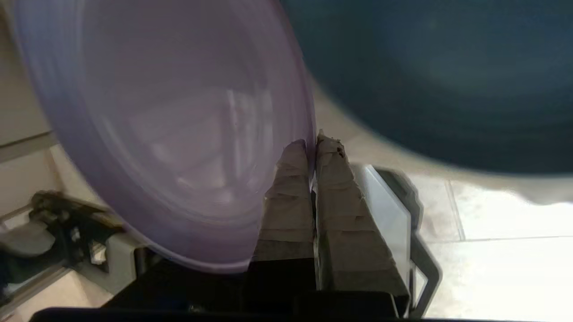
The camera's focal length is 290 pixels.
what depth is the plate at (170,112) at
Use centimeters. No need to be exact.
20 cm.
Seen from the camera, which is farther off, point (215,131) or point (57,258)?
Point (57,258).
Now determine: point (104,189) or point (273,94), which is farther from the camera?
Point (104,189).
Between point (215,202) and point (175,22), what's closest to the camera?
Point (175,22).
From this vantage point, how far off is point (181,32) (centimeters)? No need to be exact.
17 cm.
